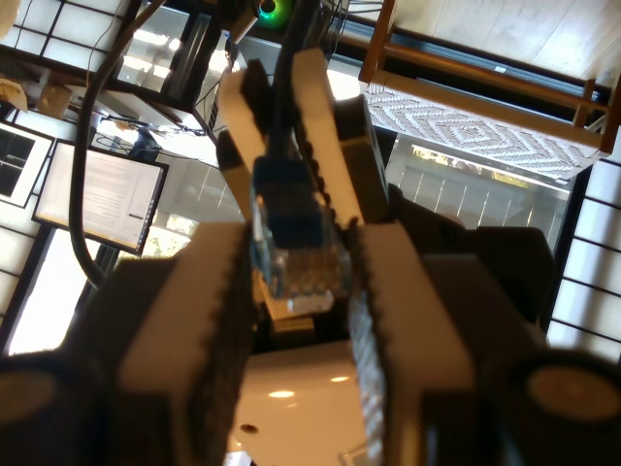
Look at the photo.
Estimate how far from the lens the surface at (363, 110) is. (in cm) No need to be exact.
I'd say 15 cm.

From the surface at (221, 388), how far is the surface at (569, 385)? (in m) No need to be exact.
Estimated: 0.04 m.

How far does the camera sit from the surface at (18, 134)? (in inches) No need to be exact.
It's 87 in away.

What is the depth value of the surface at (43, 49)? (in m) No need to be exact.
About 2.38 m.

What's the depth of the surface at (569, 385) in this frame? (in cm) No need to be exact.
6 cm or so.

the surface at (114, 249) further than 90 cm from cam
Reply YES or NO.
YES

